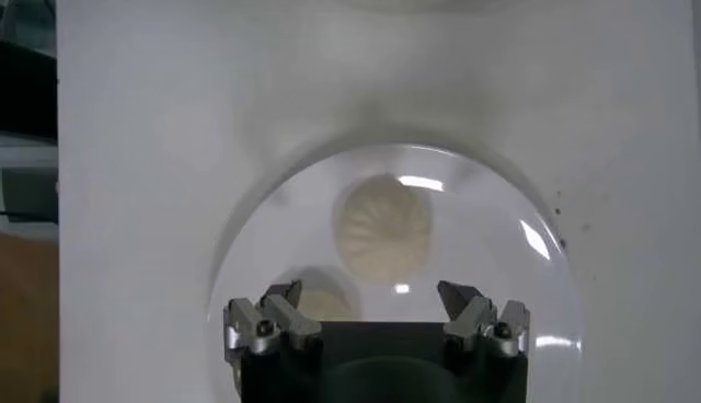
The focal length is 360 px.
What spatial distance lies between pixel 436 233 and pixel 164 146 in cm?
24.5

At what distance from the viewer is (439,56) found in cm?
32.2

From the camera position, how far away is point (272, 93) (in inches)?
12.30

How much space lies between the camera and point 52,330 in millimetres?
1019

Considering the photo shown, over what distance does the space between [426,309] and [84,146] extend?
0.324 meters

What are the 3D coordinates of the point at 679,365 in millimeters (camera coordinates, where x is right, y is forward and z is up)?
(296, 325, -147)

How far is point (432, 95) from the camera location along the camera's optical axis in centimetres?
32.0

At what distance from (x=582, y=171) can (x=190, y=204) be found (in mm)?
351

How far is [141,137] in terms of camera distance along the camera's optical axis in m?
0.305

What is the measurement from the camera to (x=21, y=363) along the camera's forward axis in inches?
40.20

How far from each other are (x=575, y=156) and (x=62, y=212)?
452 millimetres

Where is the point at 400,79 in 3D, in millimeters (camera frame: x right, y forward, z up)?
(41, 319, 110)

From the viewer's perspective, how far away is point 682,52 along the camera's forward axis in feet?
1.091

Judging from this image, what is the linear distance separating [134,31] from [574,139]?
0.403 metres

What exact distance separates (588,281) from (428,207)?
16.6cm

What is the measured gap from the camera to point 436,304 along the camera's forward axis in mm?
312

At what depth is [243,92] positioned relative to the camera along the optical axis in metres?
0.311

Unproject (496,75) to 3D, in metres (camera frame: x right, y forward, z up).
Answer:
(0.129, 0.324, 0.116)
